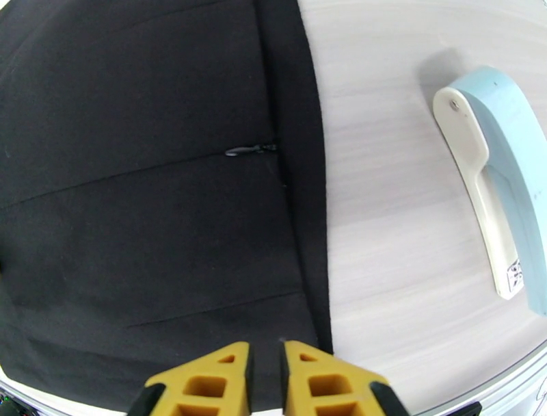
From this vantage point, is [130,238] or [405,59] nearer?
[405,59]

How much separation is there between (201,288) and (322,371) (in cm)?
10.4

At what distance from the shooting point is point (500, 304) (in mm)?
152

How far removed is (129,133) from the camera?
14.4 centimetres

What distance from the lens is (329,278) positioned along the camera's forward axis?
15.3 centimetres

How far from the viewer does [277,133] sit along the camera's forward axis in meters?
0.14

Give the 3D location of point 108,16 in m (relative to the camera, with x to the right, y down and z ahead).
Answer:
(-0.108, -0.129, 0.129)

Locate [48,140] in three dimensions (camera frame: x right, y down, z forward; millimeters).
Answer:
(-154, -49, 147)

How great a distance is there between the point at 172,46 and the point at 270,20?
0.183ft

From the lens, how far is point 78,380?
18.7 centimetres

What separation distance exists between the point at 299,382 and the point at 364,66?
14.4 cm

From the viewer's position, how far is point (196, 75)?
13.6cm

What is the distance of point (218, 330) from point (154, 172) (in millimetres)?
99

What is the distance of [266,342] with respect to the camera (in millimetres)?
162

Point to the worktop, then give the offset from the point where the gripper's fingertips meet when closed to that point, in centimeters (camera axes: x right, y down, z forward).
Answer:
(410, 204), offset (7.3, -5.3, 5.3)

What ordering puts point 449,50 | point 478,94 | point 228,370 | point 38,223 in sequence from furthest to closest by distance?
point 38,223, point 449,50, point 478,94, point 228,370

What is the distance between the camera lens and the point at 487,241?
0.14m

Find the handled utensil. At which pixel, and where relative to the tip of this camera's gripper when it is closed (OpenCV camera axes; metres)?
[502,164], offset (0.105, -0.071, 0.007)

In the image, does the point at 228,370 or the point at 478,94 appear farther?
the point at 478,94
